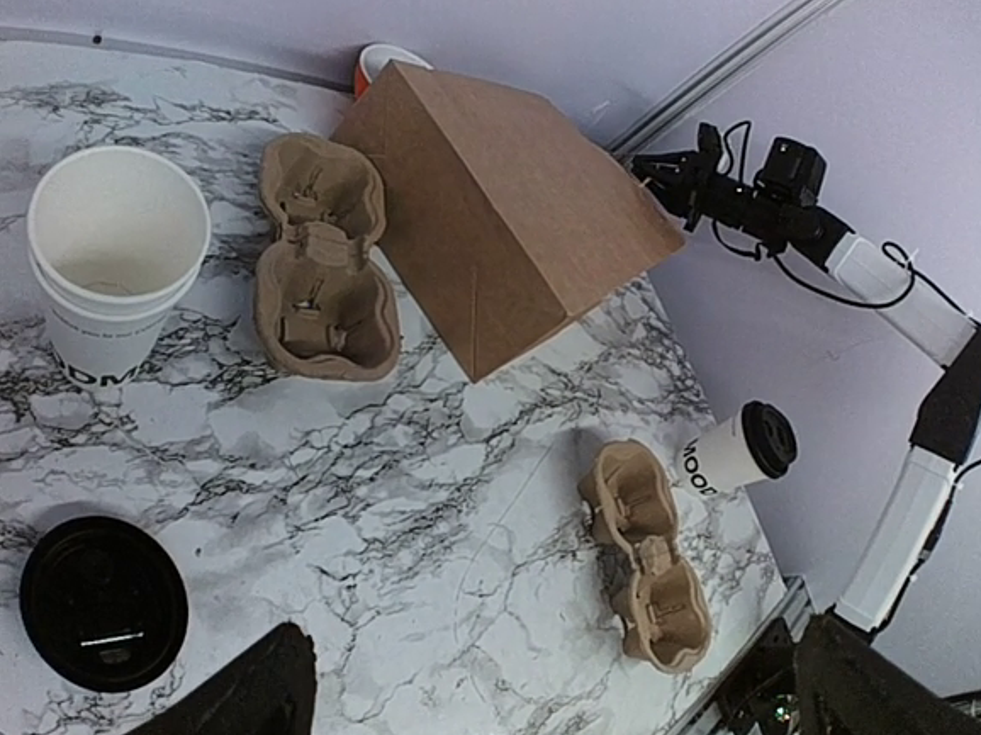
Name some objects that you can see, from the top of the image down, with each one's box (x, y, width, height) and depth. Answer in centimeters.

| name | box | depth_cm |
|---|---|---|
| orange paper cup | [355, 44, 78, 54] | 51.9 |
| cardboard cup holder | [255, 134, 146, 248] | 40.0 |
| white paper cup | [27, 146, 183, 243] | 23.7 |
| black plastic lid | [742, 401, 56, 78] | 56.3 |
| white cup with black lid | [677, 401, 121, 96] | 56.2 |
| cardboard cup holder | [579, 441, 132, 233] | 48.9 |
| black plastic lid | [20, 516, 168, 177] | 21.4 |

